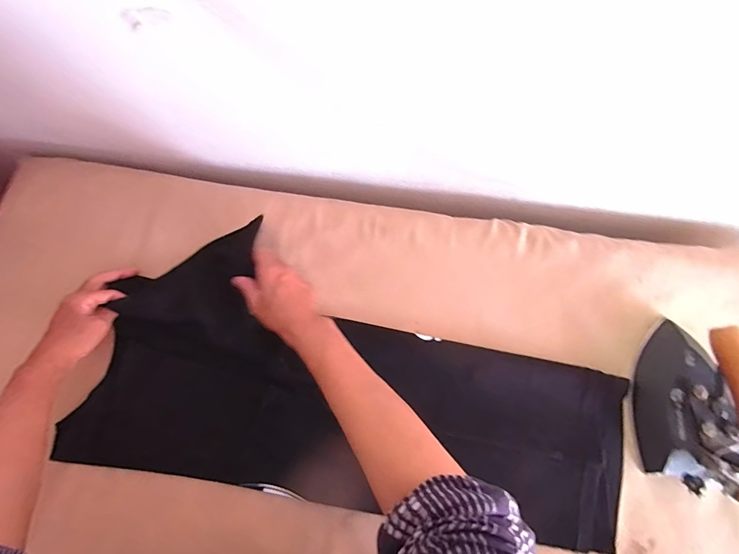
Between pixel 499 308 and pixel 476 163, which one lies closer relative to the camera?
pixel 499 308

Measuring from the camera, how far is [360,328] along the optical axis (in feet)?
1.74

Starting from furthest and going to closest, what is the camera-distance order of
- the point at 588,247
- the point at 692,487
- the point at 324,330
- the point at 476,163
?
the point at 476,163
the point at 588,247
the point at 692,487
the point at 324,330

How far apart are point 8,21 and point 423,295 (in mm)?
858

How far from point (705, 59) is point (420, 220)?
0.45 metres

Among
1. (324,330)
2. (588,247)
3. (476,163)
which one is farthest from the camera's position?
(476,163)

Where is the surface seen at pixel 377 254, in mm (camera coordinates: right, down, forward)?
(11, -31, 561)

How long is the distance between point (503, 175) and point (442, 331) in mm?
428

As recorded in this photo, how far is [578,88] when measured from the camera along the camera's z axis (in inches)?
26.87

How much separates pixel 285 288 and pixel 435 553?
29.0 cm

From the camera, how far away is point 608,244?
574 mm

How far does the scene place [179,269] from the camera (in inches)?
21.16

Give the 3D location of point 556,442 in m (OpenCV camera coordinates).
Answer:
(0.237, 0.212, 0.492)

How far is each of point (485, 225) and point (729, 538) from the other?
0.50 m

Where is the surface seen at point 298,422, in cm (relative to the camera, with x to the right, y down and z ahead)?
(-9.4, 19.5, 51.1)

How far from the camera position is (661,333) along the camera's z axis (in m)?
0.54

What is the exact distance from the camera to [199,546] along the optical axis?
462 millimetres

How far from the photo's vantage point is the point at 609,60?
641 millimetres

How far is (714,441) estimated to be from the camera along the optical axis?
18.52 inches

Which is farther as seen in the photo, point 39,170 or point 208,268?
point 39,170

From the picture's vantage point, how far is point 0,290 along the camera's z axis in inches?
23.96

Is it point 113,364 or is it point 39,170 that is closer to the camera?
point 113,364

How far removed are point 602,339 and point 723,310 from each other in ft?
0.57
